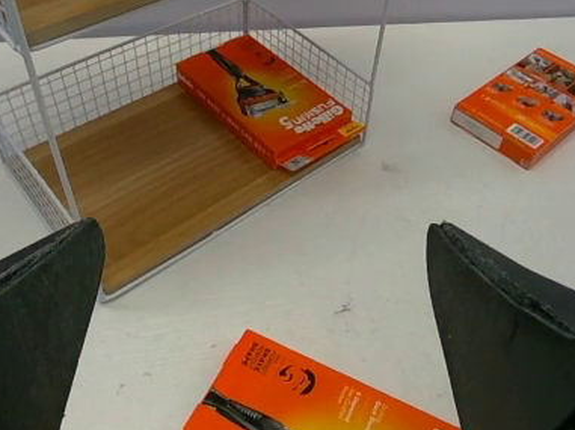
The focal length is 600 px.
How far across, left or right, is the orange pack near [287, 119] from the jaws (cm)?
=> right: 0.1
Please estimate how far the orange pack near [287, 119] lies ahead of the gripper tips along its pointing axis. (Unit: cm) Leave out the unit.
=> 31.5
